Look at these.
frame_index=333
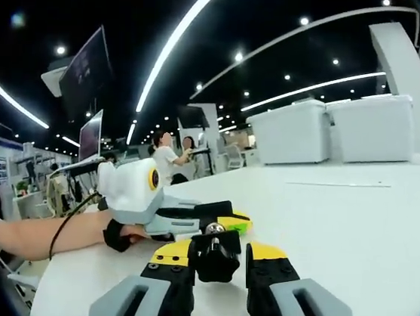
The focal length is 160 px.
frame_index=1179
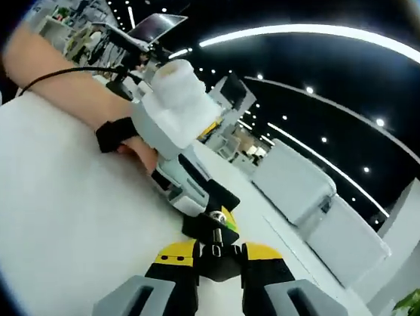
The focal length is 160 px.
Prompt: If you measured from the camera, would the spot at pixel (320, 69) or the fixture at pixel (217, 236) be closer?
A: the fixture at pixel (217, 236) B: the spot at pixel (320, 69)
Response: A

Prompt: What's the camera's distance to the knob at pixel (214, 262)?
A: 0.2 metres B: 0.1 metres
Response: B

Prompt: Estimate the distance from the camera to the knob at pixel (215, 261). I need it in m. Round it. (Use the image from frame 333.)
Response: 0.1 metres

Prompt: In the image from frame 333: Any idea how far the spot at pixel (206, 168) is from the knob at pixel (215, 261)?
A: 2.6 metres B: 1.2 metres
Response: A

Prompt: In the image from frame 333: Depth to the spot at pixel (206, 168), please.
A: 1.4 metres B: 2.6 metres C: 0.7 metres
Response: B

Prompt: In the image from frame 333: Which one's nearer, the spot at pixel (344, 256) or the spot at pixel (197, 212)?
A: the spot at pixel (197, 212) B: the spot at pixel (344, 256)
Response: B

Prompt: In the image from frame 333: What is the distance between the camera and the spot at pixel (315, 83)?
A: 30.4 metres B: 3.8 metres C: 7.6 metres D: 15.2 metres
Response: B

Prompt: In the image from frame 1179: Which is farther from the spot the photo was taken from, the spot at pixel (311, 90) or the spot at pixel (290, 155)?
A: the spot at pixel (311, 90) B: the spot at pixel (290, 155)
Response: A

